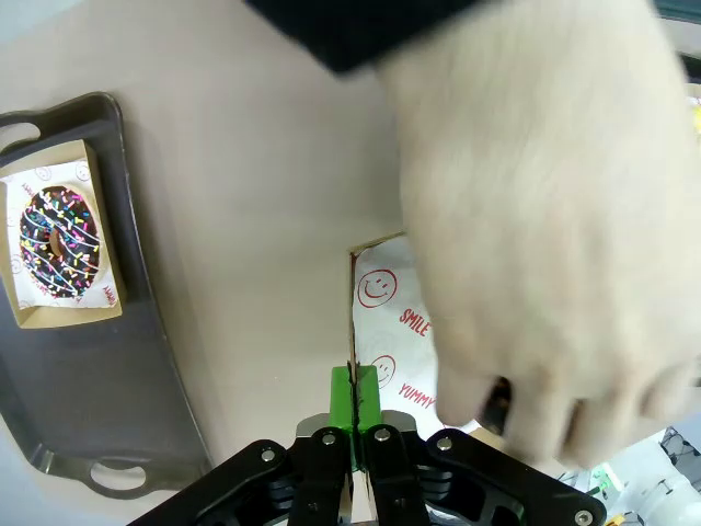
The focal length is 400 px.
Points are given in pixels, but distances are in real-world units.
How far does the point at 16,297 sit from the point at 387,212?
13.72 inches

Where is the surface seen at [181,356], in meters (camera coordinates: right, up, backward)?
(-0.154, -0.080, -0.334)

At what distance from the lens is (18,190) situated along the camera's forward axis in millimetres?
250

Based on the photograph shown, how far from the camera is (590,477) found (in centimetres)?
60.0

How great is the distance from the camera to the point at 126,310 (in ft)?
1.035

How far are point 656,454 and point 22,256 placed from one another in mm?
993

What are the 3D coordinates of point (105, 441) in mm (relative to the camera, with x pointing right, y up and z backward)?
(-273, -193, -356)

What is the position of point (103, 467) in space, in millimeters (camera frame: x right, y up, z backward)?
(-292, -235, -364)

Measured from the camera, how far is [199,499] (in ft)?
0.258

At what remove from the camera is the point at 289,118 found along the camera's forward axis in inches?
11.24

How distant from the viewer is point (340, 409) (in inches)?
4.70

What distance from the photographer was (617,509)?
22.20 inches

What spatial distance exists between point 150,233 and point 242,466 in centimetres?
26.6

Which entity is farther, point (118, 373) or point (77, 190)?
point (118, 373)

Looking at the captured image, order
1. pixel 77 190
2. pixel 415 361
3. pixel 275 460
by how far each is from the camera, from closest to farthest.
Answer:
pixel 275 460, pixel 415 361, pixel 77 190

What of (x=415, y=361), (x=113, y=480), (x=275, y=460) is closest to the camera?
(x=275, y=460)

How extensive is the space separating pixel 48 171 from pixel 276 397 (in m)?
0.282

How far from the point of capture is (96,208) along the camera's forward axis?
0.845 feet

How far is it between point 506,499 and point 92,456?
0.474 m

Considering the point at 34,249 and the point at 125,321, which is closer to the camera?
the point at 34,249

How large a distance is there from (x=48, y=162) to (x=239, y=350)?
231 millimetres

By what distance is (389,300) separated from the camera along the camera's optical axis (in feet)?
0.551
